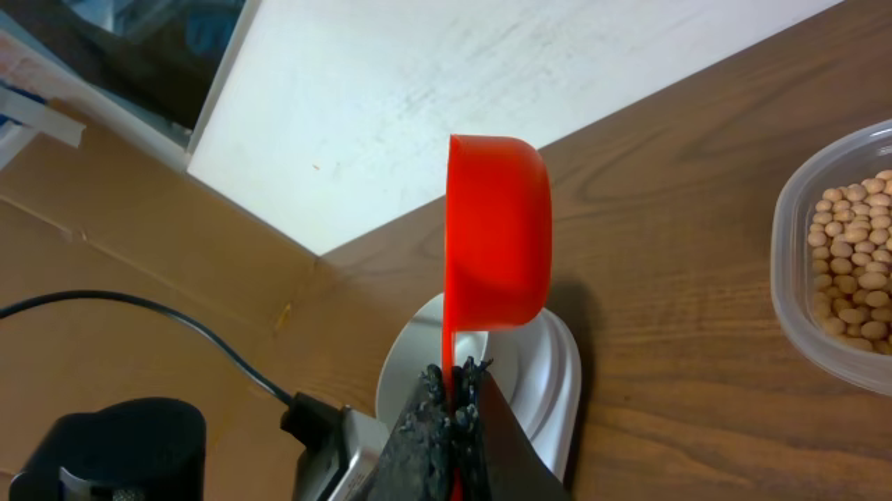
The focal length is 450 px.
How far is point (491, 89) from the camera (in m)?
0.513
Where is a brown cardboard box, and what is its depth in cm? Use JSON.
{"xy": [113, 237], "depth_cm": 88.3}
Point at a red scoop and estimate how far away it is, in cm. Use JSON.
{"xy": [498, 230], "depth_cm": 9.4}
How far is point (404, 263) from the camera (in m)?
0.683
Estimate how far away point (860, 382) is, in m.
0.152
